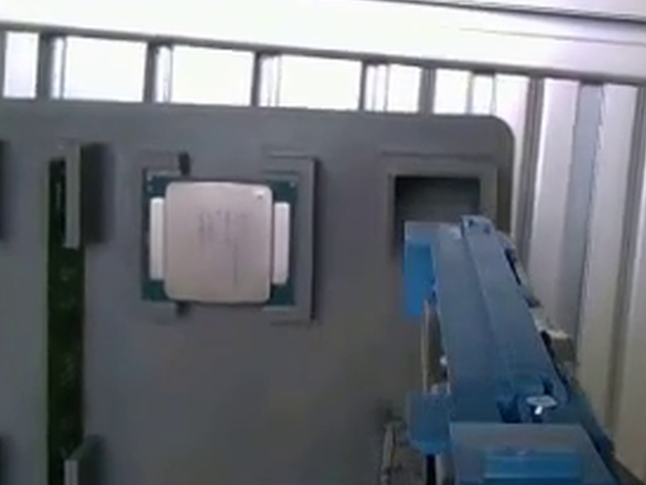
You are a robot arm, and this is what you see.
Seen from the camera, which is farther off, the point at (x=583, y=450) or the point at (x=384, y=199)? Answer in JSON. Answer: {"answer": "point at (x=384, y=199)"}
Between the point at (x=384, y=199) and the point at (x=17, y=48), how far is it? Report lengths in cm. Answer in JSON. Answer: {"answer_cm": 14.6}
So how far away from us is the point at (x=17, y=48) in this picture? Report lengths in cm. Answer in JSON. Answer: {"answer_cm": 34.8}
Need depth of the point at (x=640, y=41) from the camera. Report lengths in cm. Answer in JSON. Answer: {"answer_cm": 32.8}
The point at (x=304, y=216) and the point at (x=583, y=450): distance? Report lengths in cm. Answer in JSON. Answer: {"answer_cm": 22.8}
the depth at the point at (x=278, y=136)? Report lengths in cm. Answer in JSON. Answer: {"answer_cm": 33.8}
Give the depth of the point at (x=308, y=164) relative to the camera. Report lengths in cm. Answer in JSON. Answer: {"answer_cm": 33.3}
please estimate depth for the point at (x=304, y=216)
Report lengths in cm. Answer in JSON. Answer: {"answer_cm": 33.3}
